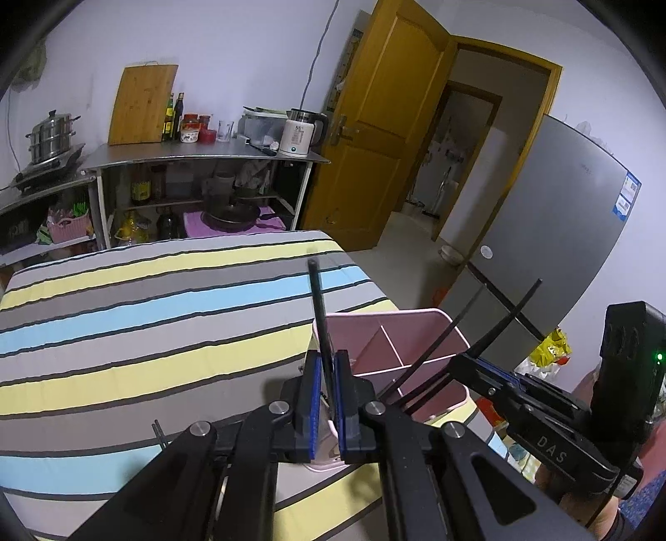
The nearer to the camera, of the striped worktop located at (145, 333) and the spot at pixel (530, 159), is the striped worktop located at (145, 333).
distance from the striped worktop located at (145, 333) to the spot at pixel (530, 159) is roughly 1.21 metres
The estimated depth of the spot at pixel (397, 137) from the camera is 1.45 metres.
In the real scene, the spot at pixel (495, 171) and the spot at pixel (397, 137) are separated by 1.44 metres, point to point.
